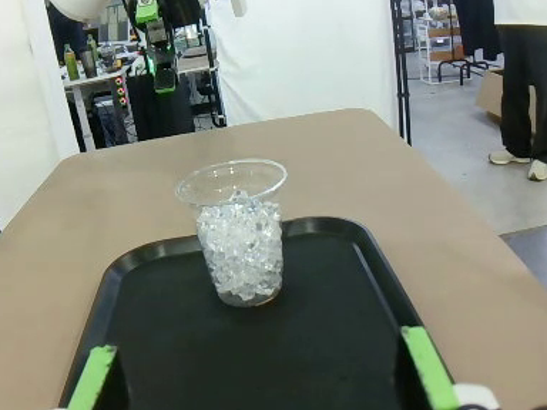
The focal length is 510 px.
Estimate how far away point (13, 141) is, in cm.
192.1
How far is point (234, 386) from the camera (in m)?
0.345
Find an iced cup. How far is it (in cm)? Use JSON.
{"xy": [245, 228], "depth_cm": 39.4}
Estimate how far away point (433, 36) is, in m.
4.696
